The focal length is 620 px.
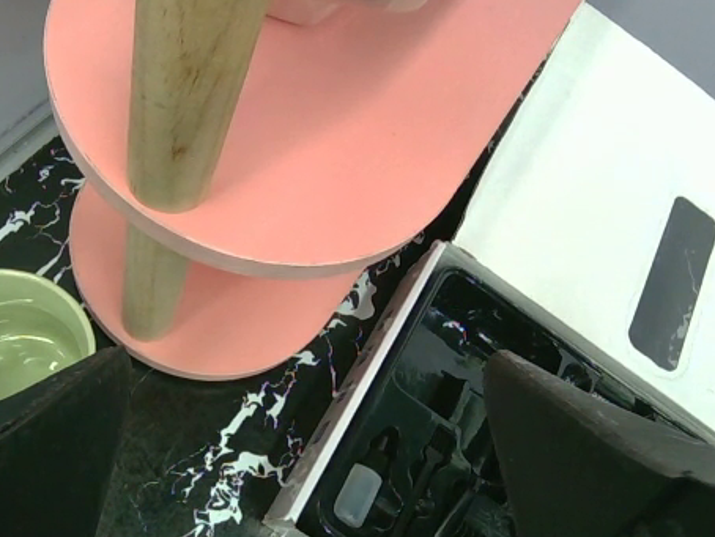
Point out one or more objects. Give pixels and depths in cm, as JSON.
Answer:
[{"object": "pink two-tier stand", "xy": [328, 107], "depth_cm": 25.2}]

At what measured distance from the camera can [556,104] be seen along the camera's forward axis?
0.501m

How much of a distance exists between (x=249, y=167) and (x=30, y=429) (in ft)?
0.489

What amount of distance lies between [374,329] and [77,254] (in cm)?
20.5

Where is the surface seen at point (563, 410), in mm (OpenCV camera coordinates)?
(35, 24, 107)

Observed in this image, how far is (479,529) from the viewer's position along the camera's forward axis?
36.1 cm

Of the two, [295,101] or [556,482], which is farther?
[295,101]

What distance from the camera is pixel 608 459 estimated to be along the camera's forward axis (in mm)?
90

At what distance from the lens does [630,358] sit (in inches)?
17.15

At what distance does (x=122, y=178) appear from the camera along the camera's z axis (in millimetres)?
207

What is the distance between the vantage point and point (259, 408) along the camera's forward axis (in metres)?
0.390

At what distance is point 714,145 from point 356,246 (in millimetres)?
439

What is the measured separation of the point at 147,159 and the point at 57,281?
23.1 cm

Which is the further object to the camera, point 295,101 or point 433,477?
point 433,477

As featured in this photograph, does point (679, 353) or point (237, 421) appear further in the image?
point (679, 353)

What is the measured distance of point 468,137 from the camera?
27.5cm

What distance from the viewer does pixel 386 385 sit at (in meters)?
0.370

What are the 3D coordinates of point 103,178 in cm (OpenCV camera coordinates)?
(-8.8, -3.1, 20.6)
